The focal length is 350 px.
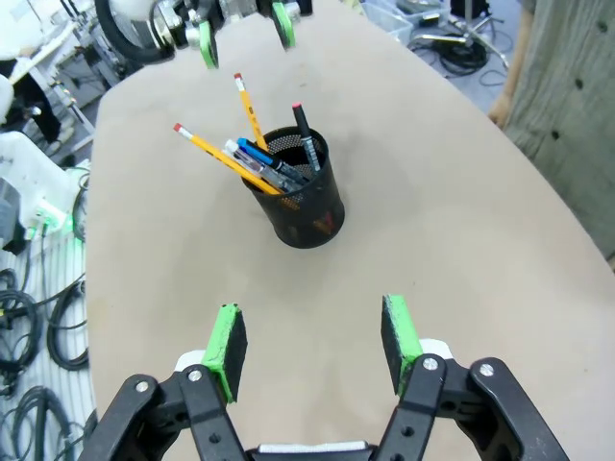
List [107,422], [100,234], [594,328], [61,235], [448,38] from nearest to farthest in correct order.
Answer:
[107,422] → [594,328] → [100,234] → [61,235] → [448,38]

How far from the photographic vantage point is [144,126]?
56.0 centimetres

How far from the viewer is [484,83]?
1555 millimetres

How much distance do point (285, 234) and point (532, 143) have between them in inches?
17.08

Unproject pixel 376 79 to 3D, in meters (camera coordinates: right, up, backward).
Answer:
(0.101, 0.237, -0.475)

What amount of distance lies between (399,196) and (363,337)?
0.158 meters

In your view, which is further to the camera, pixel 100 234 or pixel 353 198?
pixel 100 234

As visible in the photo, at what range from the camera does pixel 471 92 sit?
1.540 m

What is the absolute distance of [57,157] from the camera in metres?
2.167

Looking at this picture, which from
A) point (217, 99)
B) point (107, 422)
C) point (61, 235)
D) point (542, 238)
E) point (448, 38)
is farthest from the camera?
point (448, 38)

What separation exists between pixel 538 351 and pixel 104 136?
0.762m

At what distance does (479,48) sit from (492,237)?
187.6 cm

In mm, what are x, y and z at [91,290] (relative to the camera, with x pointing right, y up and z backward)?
(-297, -71, -410)

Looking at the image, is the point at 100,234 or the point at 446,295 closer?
the point at 446,295

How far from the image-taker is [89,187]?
1.705 feet

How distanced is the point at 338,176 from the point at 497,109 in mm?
426

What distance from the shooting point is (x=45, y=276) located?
0.641 metres

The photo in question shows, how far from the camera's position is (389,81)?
467mm

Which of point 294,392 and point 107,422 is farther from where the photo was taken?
point 294,392

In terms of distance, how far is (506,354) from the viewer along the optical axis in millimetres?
267

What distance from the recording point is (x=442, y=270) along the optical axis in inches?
12.63

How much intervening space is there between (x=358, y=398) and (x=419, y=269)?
13.5 centimetres

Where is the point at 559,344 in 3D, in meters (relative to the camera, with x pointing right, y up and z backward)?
(0.235, -0.099, -0.255)
